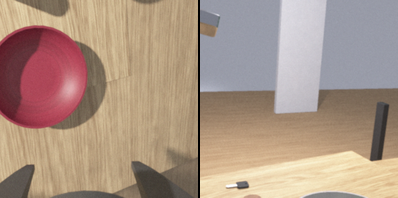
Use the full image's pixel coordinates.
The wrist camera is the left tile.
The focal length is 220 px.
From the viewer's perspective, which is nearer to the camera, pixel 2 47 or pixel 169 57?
pixel 2 47

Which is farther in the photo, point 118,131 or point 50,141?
point 118,131

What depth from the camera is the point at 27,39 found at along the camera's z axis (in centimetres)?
29.2

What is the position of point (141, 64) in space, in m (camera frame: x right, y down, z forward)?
(0.080, -0.065, 0.426)

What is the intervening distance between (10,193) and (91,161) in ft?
1.01

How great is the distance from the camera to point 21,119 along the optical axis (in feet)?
0.99

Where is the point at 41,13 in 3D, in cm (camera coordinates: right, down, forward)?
(-8.1, -12.0, 30.9)

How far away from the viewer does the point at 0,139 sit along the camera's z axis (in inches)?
12.53

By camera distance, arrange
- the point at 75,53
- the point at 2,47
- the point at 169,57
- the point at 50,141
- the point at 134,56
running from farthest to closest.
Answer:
the point at 169,57 > the point at 134,56 > the point at 50,141 > the point at 75,53 > the point at 2,47

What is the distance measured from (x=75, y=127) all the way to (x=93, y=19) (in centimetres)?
17.9

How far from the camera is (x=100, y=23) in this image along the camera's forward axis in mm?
361

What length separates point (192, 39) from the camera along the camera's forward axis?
0.48m

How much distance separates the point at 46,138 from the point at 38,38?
0.517 feet

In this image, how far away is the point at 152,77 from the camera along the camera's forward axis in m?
0.45

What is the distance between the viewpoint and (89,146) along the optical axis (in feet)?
1.33

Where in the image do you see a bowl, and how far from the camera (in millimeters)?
(36, 76), 321 millimeters

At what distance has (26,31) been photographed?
27.7 centimetres

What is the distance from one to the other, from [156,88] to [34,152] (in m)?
0.27
